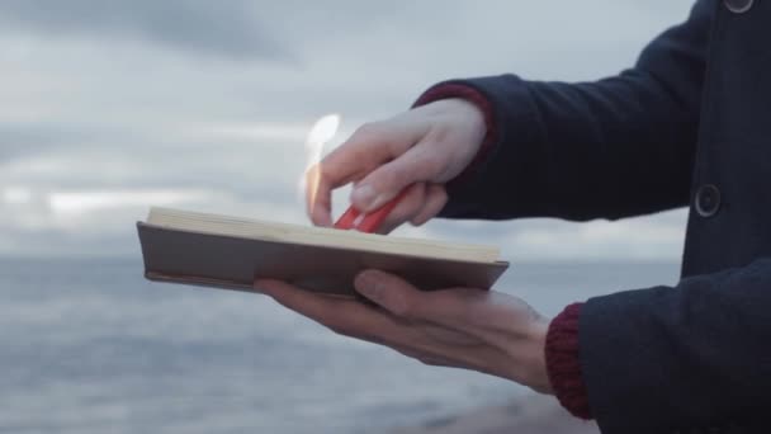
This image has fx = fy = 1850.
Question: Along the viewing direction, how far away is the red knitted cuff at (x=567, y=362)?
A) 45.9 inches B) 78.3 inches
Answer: A)

